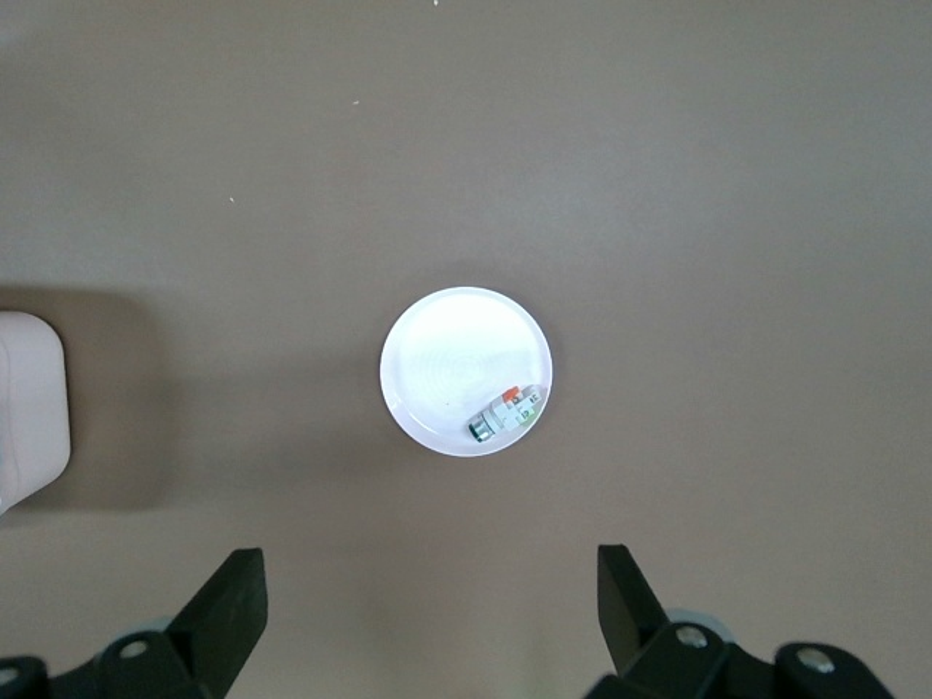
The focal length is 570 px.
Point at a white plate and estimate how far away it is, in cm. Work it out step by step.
Location: (463, 345)
Endpoints: (380, 372), (551, 372)
Size in pixels = 551 − 380 = 171 px
True size ≈ 18.4 cm
Distance = focal length × true size / size in pixels = 570 × 18.4 / 171 = 61.3 cm
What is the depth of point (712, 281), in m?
0.60
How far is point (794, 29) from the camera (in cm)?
56.8
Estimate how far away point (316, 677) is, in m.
0.68
